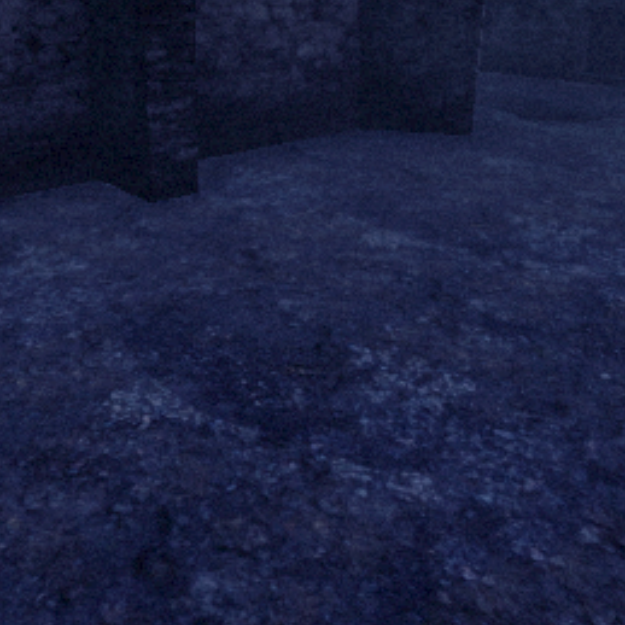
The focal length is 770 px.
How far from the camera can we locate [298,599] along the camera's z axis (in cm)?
343

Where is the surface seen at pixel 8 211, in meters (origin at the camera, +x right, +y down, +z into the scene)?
(-3.20, -1.06, 7.71)

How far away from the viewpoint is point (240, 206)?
804 cm

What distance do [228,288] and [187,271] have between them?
0.49 m

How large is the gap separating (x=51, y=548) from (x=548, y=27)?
15.2m

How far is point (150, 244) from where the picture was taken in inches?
274

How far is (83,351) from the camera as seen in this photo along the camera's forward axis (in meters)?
5.16

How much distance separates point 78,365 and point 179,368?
66cm

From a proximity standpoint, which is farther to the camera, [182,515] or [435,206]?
[435,206]

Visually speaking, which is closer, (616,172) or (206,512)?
(206,512)

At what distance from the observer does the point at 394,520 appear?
3897mm

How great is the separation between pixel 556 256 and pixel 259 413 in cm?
353

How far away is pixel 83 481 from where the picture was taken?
3.99m

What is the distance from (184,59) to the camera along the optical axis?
7660mm

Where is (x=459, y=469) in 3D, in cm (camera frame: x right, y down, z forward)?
(71, 74, 427)

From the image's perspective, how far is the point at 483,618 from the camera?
3427 millimetres

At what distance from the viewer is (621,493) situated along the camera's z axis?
13.7 feet

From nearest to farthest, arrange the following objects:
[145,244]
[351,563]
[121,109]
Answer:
[351,563] → [145,244] → [121,109]

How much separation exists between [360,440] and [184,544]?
1189 mm

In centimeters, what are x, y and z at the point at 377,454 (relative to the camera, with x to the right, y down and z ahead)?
(31, 70, 433)

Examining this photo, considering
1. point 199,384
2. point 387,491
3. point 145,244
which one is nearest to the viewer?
point 387,491

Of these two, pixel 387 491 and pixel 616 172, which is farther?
pixel 616 172

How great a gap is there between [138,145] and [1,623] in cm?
564
